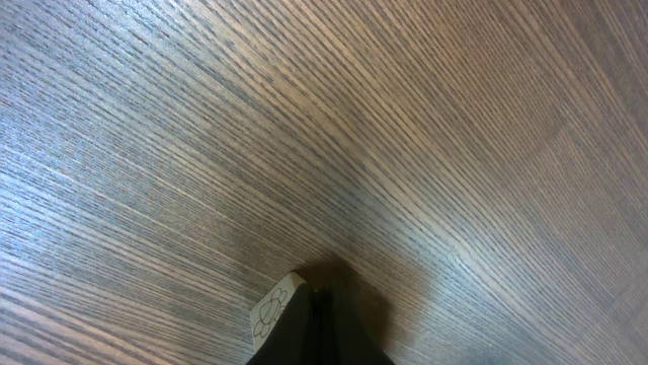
In terms of distance from the camera, does the spot at (x=461, y=323) exceed the spot at (x=373, y=140)? Reply YES or NO.
=> YES.
In terms of distance from the camera, does the spot at (x=107, y=18) exceed the spot at (x=614, y=165)? Reply YES or NO.
=> NO.
In terms of distance from the camera, does the spot at (x=238, y=161) exceed the spot at (x=573, y=128)? Reply YES or NO.
=> NO.
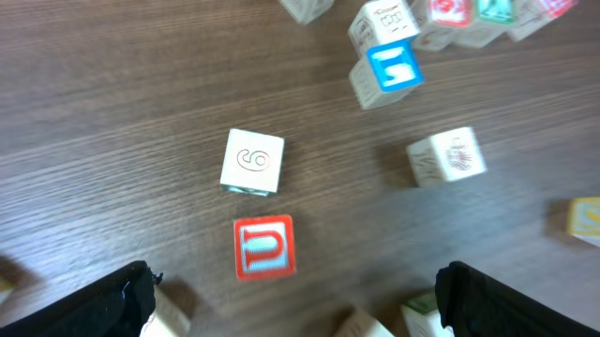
In terms of distance from the camera, does the spot at (x=184, y=266) exceed the spot at (x=331, y=120)? Reply YES or NO.
=> NO.
In terms of distance from the camera, does the spot at (x=119, y=187) exceed the spot at (x=559, y=158)? Reply YES or NO.
=> NO.
In terms of distance from the camera, does the spot at (x=225, y=136) exceed the spot at (x=245, y=271)? Reply YES or NO.
=> YES.
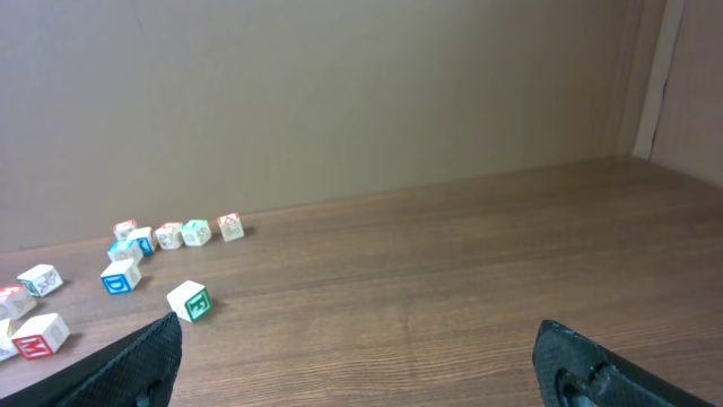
In terms of distance from the camera, does the spot at (x=690, y=289) exceed the spot at (x=206, y=17)? Reply YES or NO.
=> NO.
In terms of distance from the camera, does the spot at (x=281, y=41) exceed the spot at (x=700, y=341)? Reply YES or NO.
=> YES.
In terms of distance from the camera, does the spot at (x=293, y=356) exceed the spot at (x=362, y=77)? Reply YES or NO.
=> NO.
